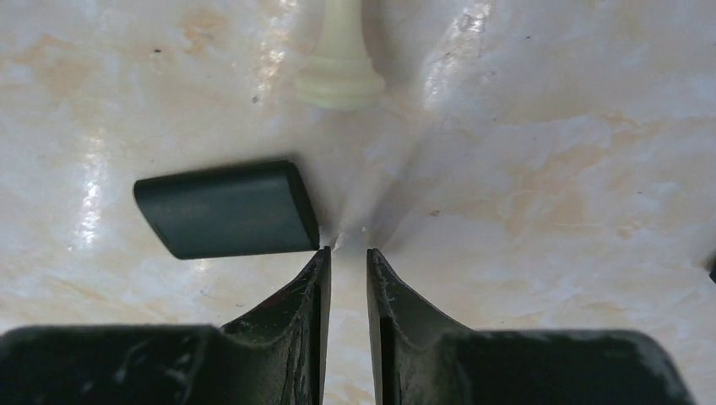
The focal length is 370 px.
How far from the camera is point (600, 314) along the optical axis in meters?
0.17

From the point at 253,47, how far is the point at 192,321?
144mm

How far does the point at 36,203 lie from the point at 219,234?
0.08 meters

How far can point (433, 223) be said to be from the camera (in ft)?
0.47

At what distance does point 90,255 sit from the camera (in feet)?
0.52

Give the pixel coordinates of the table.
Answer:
(490, 194)

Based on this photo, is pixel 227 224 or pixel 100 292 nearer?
pixel 227 224

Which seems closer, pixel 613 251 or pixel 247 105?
pixel 247 105

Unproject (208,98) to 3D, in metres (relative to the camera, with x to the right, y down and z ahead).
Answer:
(-0.047, -0.034, 0.115)

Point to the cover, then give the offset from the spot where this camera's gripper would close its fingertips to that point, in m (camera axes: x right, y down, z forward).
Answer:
[228, 208], offset (-0.043, -0.019, -0.018)

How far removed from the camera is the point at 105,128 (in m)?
0.12

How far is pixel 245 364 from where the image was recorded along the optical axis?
0.148 ft

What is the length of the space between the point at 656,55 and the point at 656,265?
0.310 feet

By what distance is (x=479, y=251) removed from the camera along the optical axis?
15.1cm

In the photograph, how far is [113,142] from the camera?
0.411 feet

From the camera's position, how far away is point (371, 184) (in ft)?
0.43

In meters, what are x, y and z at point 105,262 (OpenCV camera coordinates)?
(-0.113, 0.026, 0.162)

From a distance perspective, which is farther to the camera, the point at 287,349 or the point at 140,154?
the point at 140,154

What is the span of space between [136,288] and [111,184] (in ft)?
0.20
